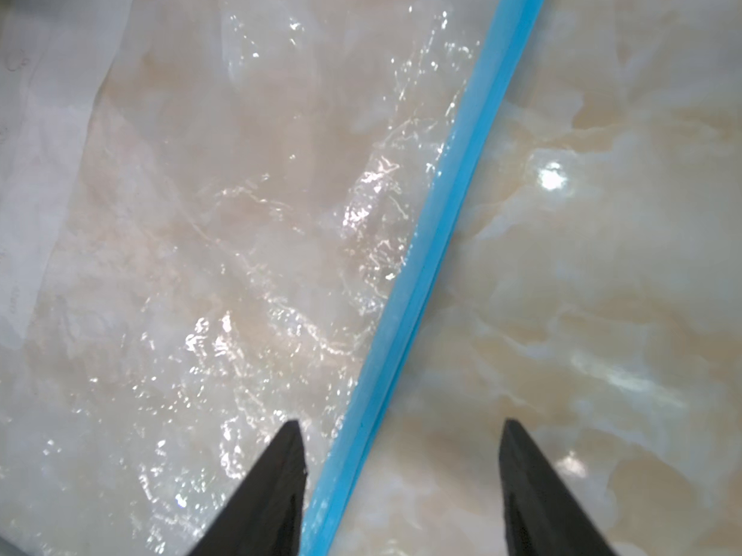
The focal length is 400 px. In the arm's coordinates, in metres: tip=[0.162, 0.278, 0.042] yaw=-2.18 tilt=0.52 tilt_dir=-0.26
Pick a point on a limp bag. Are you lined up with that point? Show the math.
Limp bag: at (128, 241)
Spot straight below the gripper: (431, 394)
Offset right in the image ≈ -0.111 m
Offset up in the image ≈ 0.044 m
Image right, in the arm's axes = (cos(yaw), sin(yaw)) = (cos(-2.18), sin(-2.18)) = (-0.572, -0.820)
Image up, in the arm's axes = (-sin(yaw), cos(yaw)) = (0.820, -0.572)
Move = offset right × image right + offset up × image up = -0.111 × (-0.572, -0.820) + 0.044 × (0.820, -0.572) = (0.100, 0.066) m
Target = tip + move = (0.162, 0.278) + (0.100, 0.066) = (0.262, 0.344) m
Length of the move = √(0.100² + 0.066²) = 0.120 m
Lined up (within 0.02 m)? 0.120 ≥ 0.02, so no
